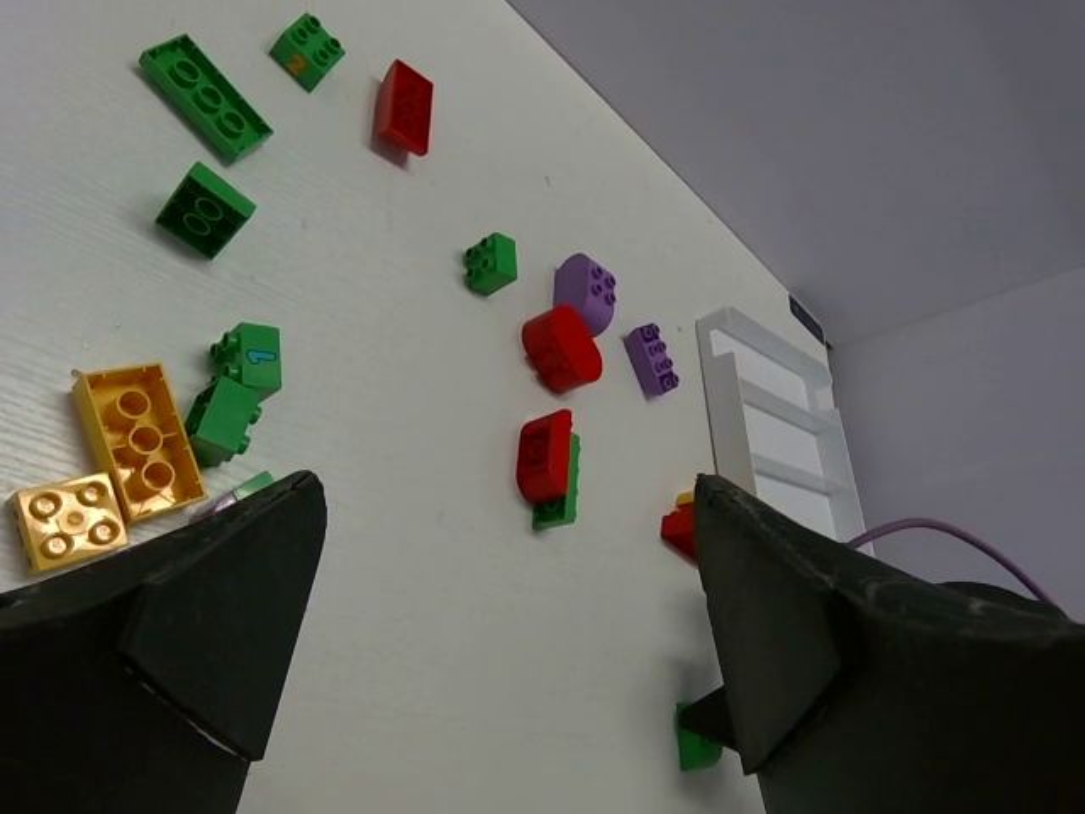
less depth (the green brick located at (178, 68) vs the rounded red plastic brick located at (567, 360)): the green brick
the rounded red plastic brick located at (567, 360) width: 50 millimetres
